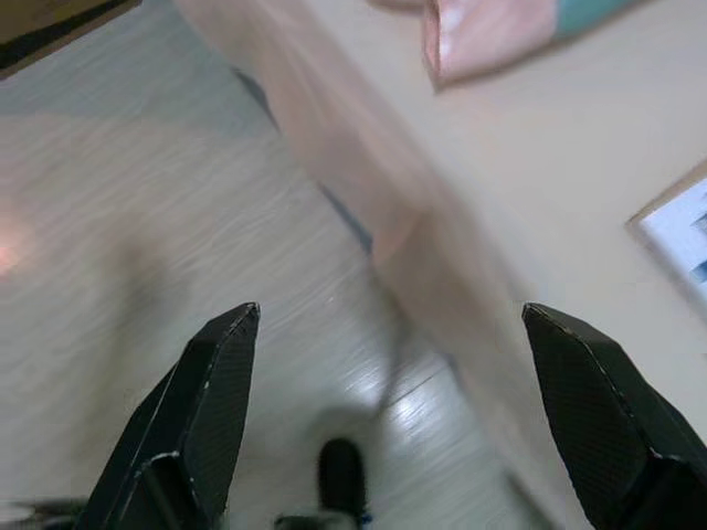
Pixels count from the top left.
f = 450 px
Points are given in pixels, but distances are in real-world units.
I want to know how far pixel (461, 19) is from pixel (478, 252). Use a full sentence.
A string stretched from pixel (461, 19) to pixel (478, 252) would measure 12.5 cm.
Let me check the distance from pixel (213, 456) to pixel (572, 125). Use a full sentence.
distance from pixel (213, 456) to pixel (572, 125) is roughly 23.6 cm
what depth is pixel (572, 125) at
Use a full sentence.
Seen from the camera, pixel (572, 125) lies at a depth of 23.7 cm.
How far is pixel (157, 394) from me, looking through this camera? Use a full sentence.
Pixel (157, 394) has a depth from the camera of 7.5 cm.
